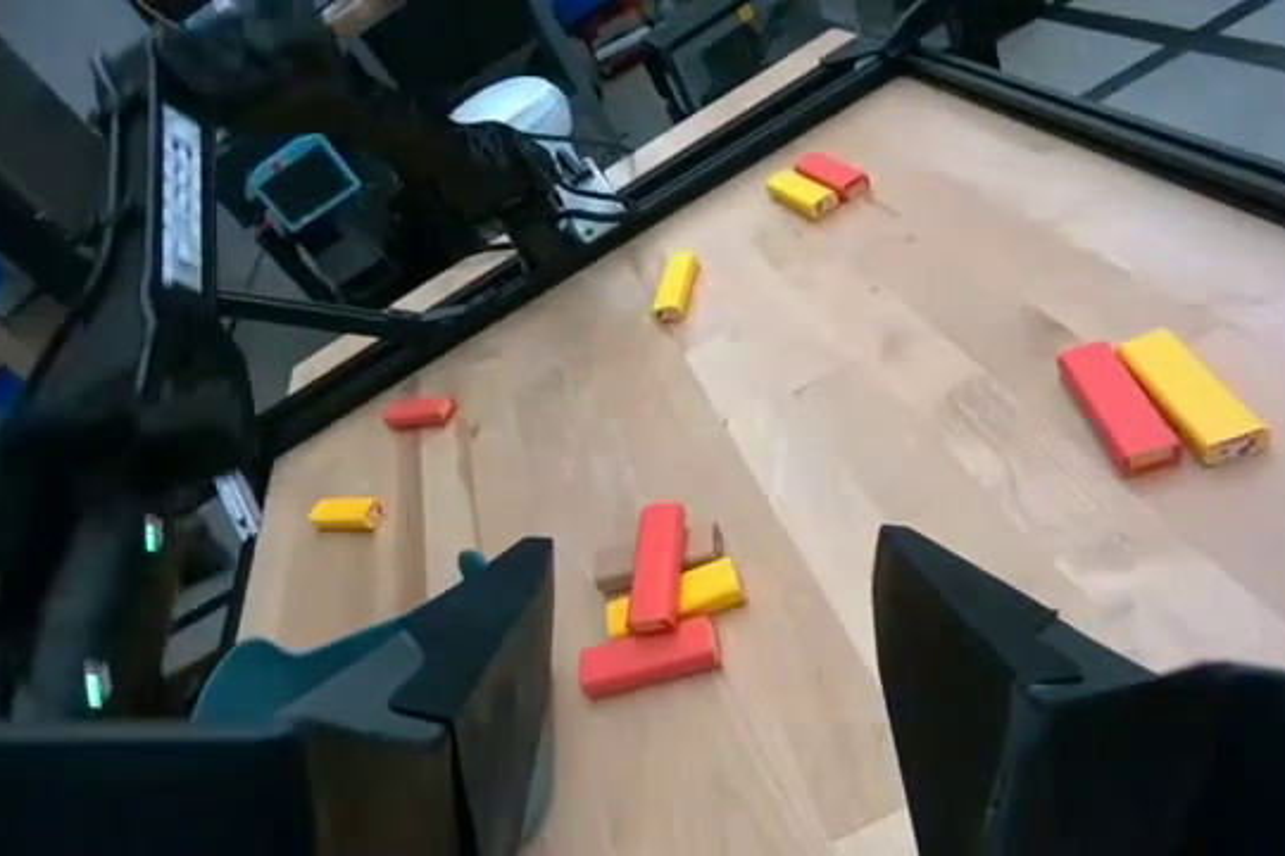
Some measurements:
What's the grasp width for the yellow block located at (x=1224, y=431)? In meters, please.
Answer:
The true width of the yellow block located at (x=1224, y=431) is 0.028 m.
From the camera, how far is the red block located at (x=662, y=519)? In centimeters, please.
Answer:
In this image, the depth of the red block located at (x=662, y=519) is roughly 42.9 cm.
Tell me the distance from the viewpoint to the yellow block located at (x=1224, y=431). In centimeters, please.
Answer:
The yellow block located at (x=1224, y=431) is at a depth of 32.2 cm.
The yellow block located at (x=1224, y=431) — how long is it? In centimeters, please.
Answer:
At its longest, the yellow block located at (x=1224, y=431) measures roughly 7.2 cm.
